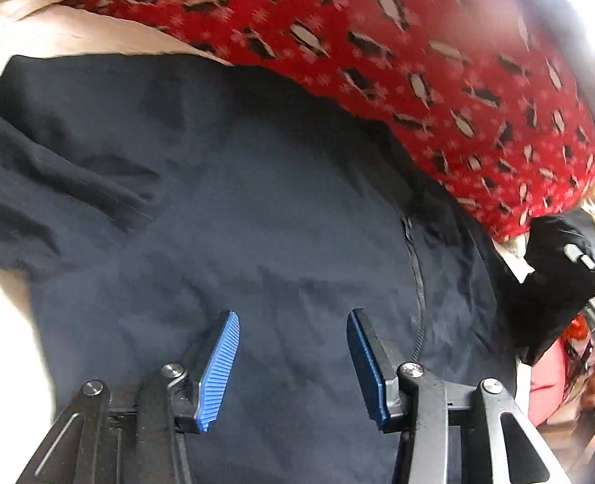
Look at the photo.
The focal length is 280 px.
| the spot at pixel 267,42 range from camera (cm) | 26.3 |
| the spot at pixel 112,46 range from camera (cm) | 18.4 |
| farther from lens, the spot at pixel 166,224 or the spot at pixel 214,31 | spot at pixel 214,31 |
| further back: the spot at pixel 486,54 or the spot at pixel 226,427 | spot at pixel 486,54 |
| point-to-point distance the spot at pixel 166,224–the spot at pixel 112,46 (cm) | 22.8 |
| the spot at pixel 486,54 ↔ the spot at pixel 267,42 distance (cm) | 25.8 |
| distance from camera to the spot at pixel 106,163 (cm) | 11.4 |
